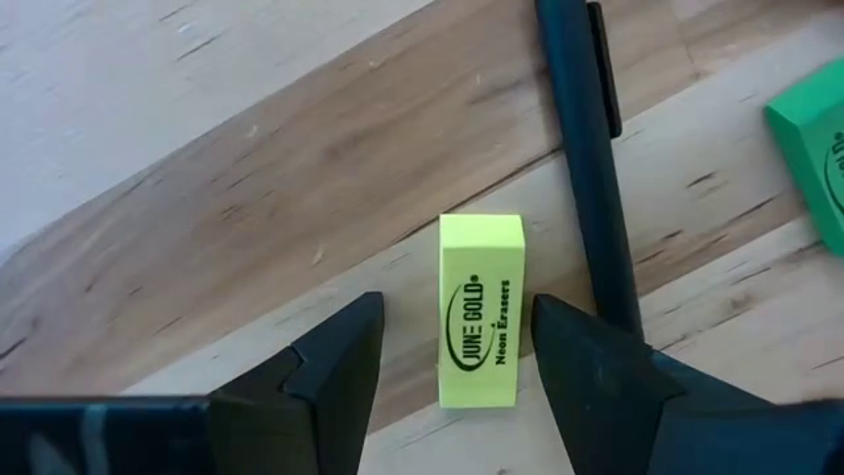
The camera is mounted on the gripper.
Work out how much the end effector should move sideways and vertically to point at the green eraser located at <805, 112>. I need it in cm.
right by 6.8 cm, up by 5.0 cm
How far is the small yellow eraser located at <482, 238> from where the fingertips are? I need it in cm.
approx. 2.9 cm
